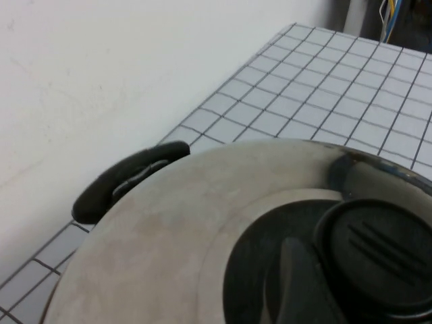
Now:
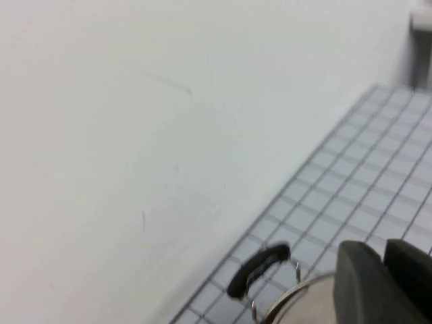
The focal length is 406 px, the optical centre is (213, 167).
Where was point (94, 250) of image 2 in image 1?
out of view
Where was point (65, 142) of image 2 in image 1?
out of view
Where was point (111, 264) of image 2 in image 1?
out of view
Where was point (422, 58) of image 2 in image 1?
[341, 2]
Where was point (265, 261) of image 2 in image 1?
[149, 166]
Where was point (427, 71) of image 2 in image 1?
[345, 19]
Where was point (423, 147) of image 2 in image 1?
[345, 83]
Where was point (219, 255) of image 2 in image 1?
hidden
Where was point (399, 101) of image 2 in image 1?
[319, 38]
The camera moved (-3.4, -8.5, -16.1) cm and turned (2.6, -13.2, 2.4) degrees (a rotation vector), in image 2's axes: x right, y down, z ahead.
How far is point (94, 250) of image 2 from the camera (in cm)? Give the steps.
In image 1: out of view, so can't triangulate
Depth ≈ 42.4 cm
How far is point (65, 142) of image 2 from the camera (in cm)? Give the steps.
In image 1: out of view, so can't triangulate
Depth ≈ 35.8 cm
